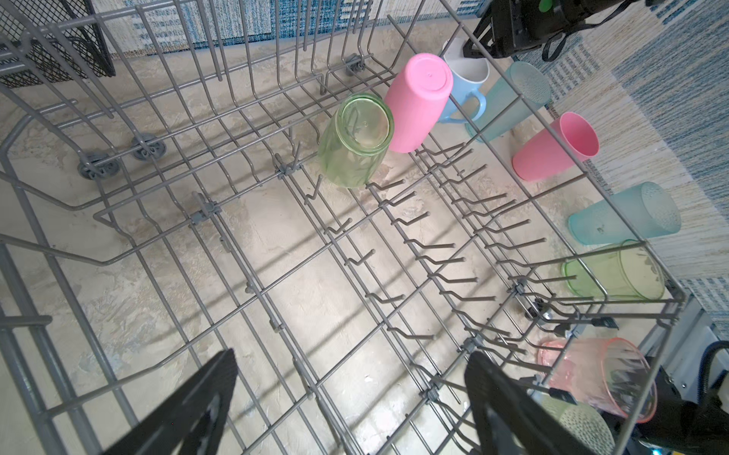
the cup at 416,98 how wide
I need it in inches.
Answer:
Best guess: 2.7 in.
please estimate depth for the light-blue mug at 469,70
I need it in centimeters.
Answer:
Approximately 42.2 cm.
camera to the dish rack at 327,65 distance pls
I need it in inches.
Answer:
The camera is 17.4 in from the dish rack at 327,65.
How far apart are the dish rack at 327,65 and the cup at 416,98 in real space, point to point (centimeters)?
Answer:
approx 23.0 cm
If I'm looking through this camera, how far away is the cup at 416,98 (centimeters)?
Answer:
I'd say 28.4 cm.
